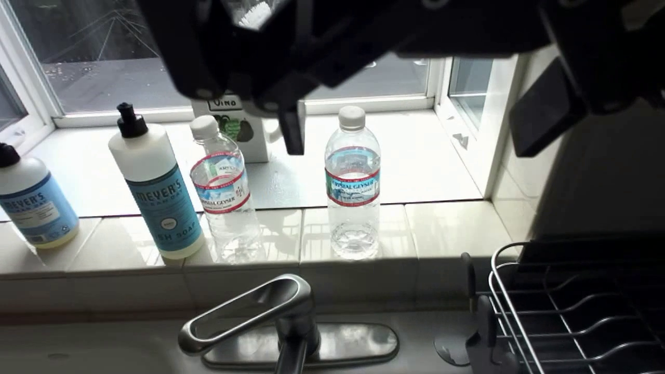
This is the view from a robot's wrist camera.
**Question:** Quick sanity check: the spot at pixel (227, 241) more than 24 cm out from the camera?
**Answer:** Yes.

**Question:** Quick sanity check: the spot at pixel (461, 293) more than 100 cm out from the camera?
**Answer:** No.

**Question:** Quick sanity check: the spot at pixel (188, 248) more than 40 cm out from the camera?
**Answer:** Yes.

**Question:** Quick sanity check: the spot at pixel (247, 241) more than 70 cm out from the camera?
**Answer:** No.

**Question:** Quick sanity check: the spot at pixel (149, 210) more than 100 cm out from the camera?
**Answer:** No.

